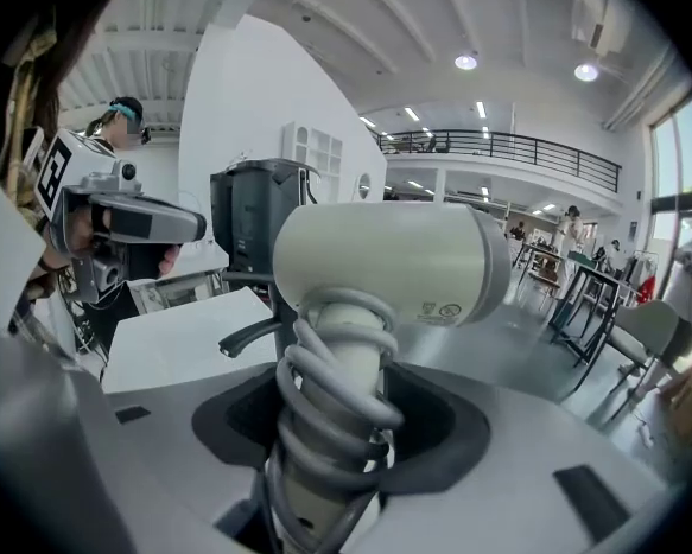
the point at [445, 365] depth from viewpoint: 0.9 m
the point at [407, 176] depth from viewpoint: 5.5 m
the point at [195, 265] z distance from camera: 0.7 m
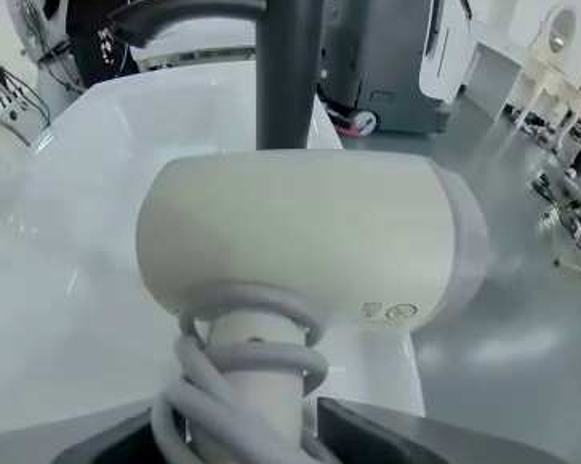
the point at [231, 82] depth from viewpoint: 0.4 m
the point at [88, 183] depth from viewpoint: 0.3 m
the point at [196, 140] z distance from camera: 0.4 m
